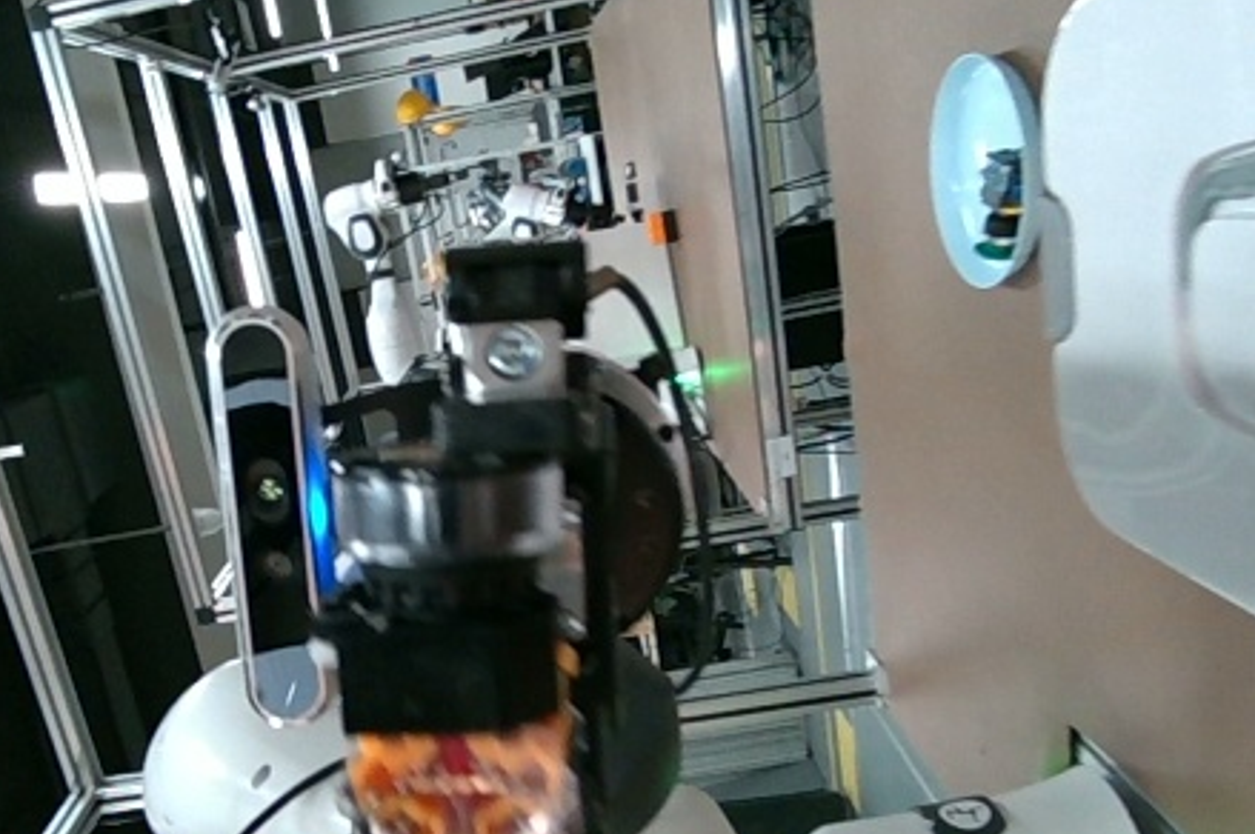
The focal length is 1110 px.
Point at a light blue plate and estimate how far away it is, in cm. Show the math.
Location: (984, 118)
Edge pixels: (984, 55), (984, 287)
Size in pixels = 287 - 55 = 232 px
Actual size: about 18.2 cm
Depth = focal length * actual size / size in pixels = 1110 * 18.2 / 232 = 87.1 cm
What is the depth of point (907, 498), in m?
1.300
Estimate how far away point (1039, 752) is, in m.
1.030
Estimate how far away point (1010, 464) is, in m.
0.984
